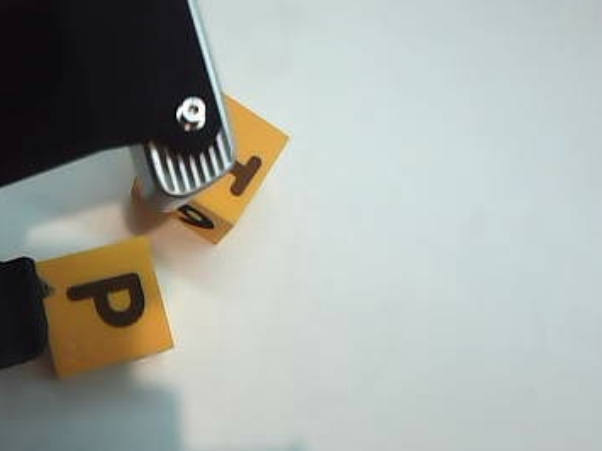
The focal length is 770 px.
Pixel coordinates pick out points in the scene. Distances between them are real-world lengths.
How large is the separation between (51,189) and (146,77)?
0.688 feet

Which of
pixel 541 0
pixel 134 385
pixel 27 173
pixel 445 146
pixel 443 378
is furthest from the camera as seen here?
pixel 541 0

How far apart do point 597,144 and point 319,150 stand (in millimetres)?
162

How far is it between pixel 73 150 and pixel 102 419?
8.45 inches

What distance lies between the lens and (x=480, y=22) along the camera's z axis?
0.452 meters

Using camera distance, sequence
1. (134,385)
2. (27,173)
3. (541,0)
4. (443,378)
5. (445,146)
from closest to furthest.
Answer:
(27,173) → (134,385) → (443,378) → (445,146) → (541,0)

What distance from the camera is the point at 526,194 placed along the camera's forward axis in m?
0.439

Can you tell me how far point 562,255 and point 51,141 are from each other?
33.3cm

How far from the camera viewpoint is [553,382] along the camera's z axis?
42.3 cm

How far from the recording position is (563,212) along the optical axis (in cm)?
44.4

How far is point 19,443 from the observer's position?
1.124 ft

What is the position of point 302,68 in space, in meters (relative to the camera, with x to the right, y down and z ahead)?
(0.000, -0.083, 0.418)

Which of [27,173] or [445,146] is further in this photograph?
[445,146]

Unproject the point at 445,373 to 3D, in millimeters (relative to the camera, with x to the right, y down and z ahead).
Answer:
(74, 77, 407)

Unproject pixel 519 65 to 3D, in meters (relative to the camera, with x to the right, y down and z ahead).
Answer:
(0.121, -0.089, 0.454)

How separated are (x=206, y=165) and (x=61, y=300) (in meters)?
0.151

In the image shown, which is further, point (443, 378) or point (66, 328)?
point (443, 378)

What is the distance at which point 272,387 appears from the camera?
38.0 centimetres

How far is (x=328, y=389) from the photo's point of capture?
0.388m

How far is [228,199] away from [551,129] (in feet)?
0.682

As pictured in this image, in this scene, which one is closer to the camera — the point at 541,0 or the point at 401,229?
the point at 401,229

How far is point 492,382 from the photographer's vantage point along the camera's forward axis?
1.355ft

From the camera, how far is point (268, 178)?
400 mm
